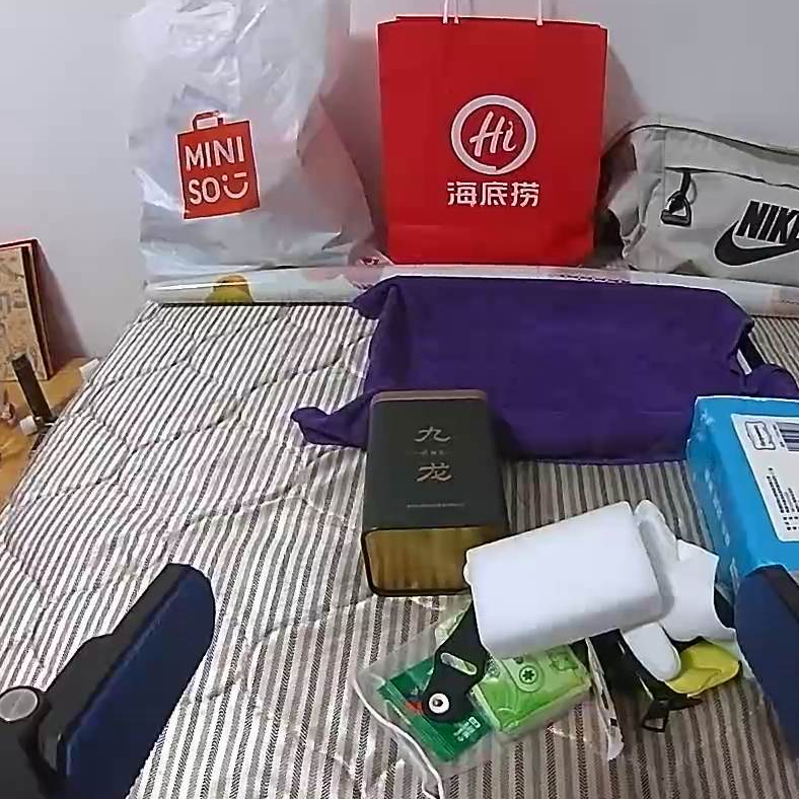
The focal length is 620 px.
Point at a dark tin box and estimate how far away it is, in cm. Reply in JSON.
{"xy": [432, 490], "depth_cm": 34.0}
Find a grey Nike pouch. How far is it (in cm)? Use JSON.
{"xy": [751, 215], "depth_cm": 61.2}
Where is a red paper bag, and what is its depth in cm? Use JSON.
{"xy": [493, 144], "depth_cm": 60.1}
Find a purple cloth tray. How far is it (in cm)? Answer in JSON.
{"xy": [559, 367], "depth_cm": 54.0}
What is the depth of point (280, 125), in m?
0.529
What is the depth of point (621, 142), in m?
0.658
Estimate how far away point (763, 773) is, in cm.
26.1
